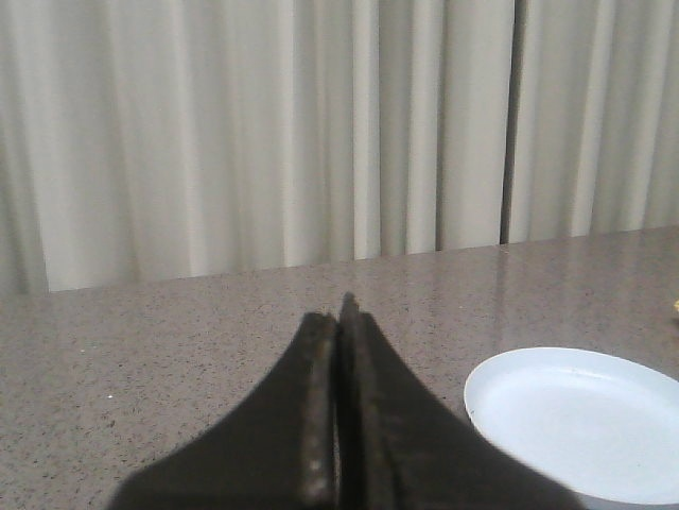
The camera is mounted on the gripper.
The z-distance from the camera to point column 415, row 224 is 81.5cm.
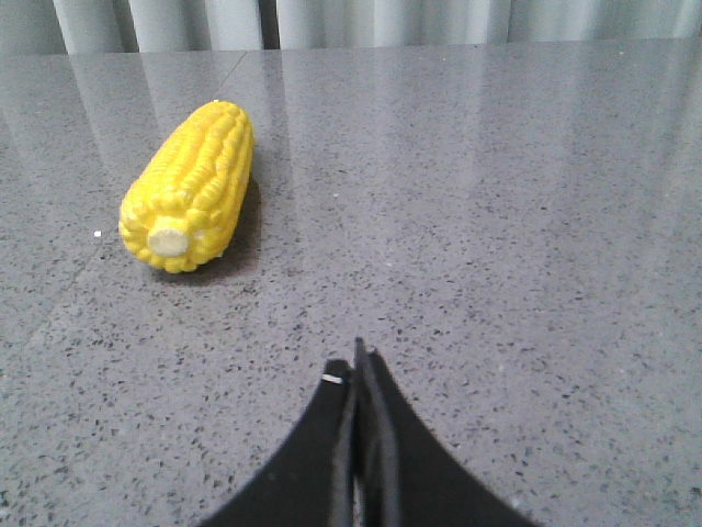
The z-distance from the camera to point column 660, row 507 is 15.3cm.
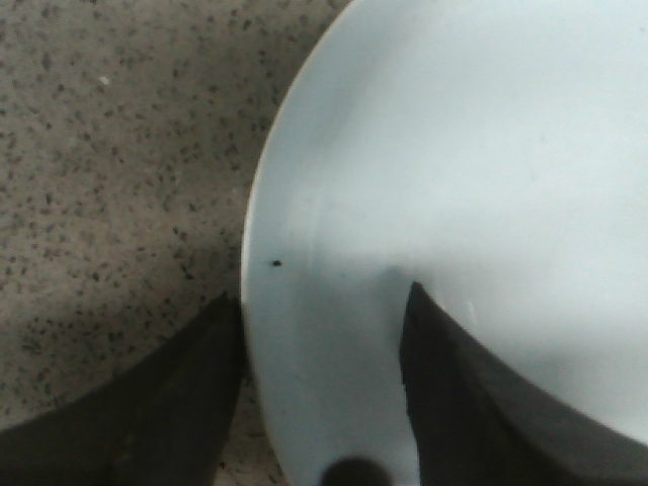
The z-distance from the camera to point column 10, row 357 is 12.7cm.
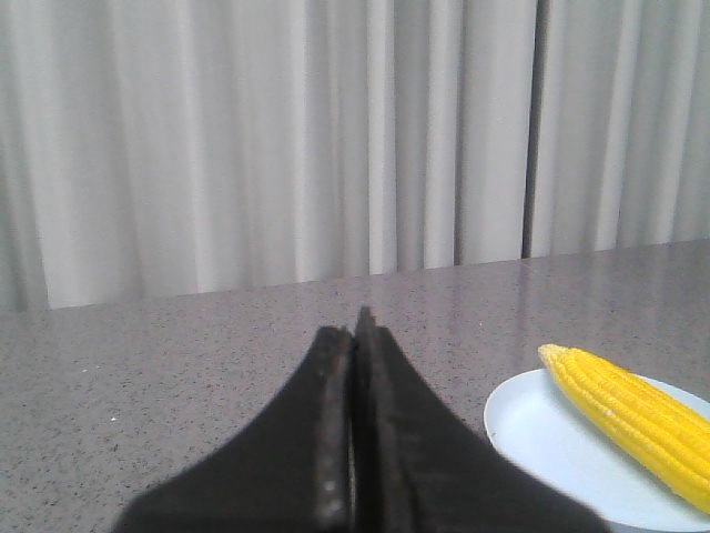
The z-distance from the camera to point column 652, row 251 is 86.8cm.
